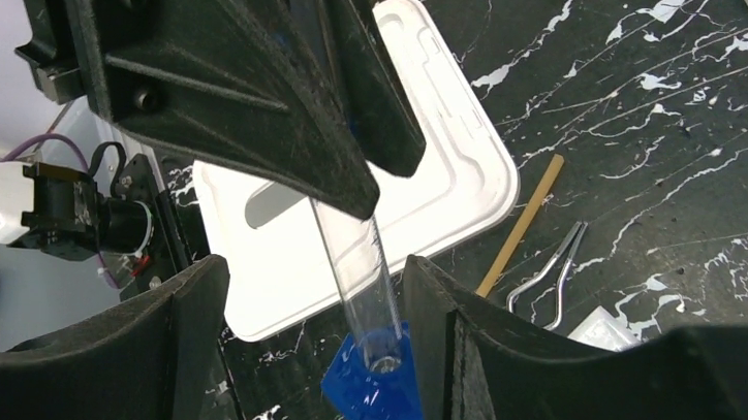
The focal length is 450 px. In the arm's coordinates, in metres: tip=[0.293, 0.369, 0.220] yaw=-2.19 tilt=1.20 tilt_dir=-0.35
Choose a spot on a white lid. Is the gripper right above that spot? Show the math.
White lid: at (440, 205)
Spot straight below the gripper: (484, 293)
Offset right in the image ~ -0.022 m
Offset up in the image ~ 0.063 m
Image right, in the arm's axes = (cos(yaw), sin(yaw)) = (cos(-2.19), sin(-2.19)) = (-0.580, -0.814)
Image up, in the arm's axes = (-sin(yaw), cos(yaw)) = (0.814, -0.580)
Move = offset right * image right + offset up * image up = -0.022 * (-0.580, -0.814) + 0.063 * (0.814, -0.580) = (0.064, -0.019) m
Target = tip + move = (0.293, 0.369) + (0.064, -0.019) = (0.357, 0.350) m
Length of the move = sqrt(0.064**2 + (-0.019)**2) = 0.067 m
Lined up (within 0.02 m)? 0.067 >= 0.02, so no
